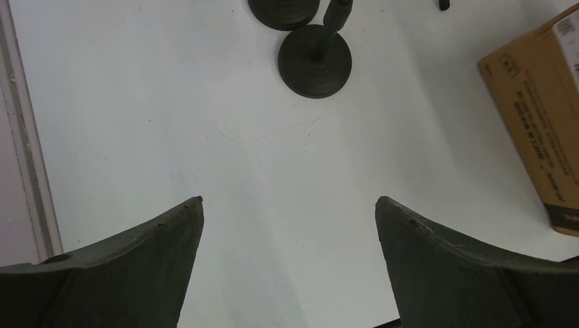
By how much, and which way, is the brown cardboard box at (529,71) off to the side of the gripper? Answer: Right 32.2 centimeters.
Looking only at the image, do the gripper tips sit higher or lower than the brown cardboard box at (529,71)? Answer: Lower.
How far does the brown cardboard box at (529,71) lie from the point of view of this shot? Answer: 39.1 centimeters.
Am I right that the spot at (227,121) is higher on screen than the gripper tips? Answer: Yes.
